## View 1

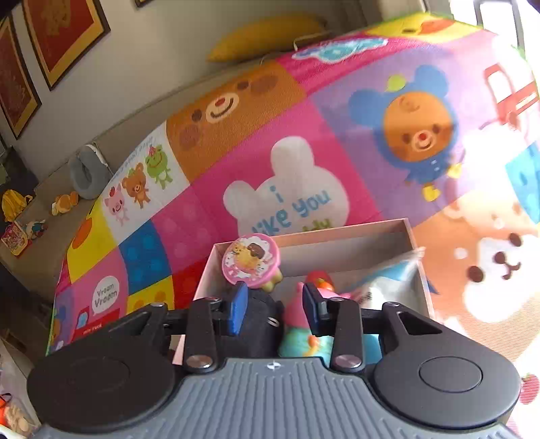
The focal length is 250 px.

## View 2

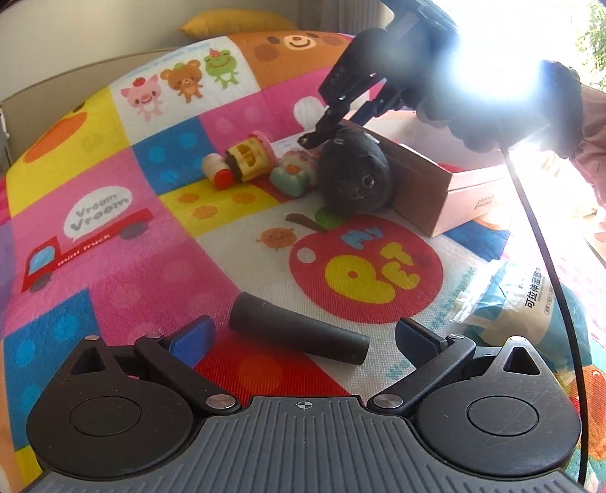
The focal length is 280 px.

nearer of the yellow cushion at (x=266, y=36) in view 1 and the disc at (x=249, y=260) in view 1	the disc
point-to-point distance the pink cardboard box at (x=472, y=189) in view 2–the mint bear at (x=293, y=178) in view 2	19 centimetres
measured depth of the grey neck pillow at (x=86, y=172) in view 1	108 centimetres
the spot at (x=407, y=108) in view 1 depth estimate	23 centimetres
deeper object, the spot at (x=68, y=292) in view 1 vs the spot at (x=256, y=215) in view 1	the spot at (x=68, y=292) in view 1
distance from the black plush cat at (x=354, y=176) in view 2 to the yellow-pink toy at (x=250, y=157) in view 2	13 centimetres
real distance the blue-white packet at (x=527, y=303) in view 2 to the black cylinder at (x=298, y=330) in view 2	14 centimetres
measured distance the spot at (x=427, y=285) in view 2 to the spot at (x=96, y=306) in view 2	25 centimetres
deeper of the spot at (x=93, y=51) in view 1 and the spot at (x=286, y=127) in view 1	the spot at (x=93, y=51) in view 1
